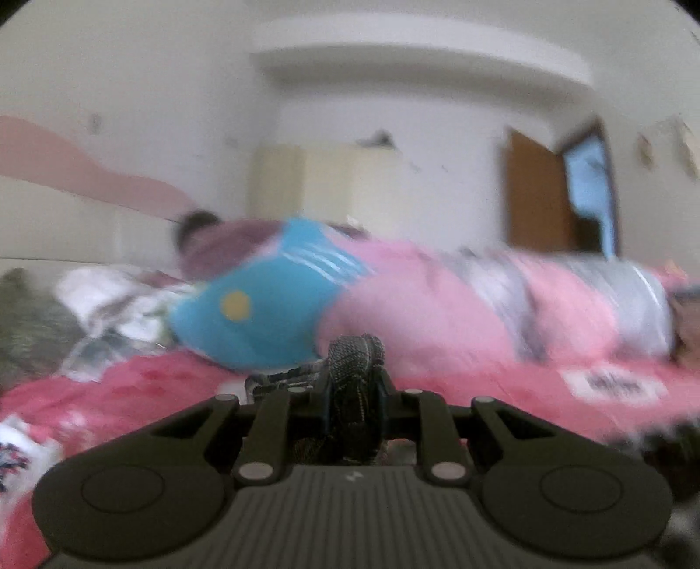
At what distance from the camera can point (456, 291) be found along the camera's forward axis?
619mm

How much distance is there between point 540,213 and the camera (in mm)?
2388

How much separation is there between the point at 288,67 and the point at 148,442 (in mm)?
2977

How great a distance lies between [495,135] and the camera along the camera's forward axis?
2548 millimetres

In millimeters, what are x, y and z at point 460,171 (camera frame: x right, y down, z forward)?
(950, -1127, 2617)

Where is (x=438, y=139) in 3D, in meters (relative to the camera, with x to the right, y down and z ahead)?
(0.772, -1.433, 2.603)

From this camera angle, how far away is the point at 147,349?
622 mm

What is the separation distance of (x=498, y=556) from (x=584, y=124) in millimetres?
3092

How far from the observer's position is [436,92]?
2533 mm

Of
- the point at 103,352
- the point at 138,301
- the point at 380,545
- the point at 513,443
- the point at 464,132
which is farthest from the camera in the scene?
the point at 464,132

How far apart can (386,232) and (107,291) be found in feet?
6.480

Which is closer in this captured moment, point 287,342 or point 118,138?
point 287,342

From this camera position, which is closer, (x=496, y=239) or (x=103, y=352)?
(x=103, y=352)

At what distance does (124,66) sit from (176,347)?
1083 mm

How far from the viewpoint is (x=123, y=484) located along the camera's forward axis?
0.048m

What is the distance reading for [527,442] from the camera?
2.58 inches

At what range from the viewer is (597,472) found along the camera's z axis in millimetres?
48

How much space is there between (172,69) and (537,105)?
314.0 centimetres

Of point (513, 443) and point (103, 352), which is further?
point (103, 352)

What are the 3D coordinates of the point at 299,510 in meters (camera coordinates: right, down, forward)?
(-0.010, 0.038, 0.050)

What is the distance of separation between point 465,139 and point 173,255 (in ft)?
8.460

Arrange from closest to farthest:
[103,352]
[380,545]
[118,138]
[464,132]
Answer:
1. [380,545]
2. [103,352]
3. [118,138]
4. [464,132]

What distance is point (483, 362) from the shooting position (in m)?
0.593
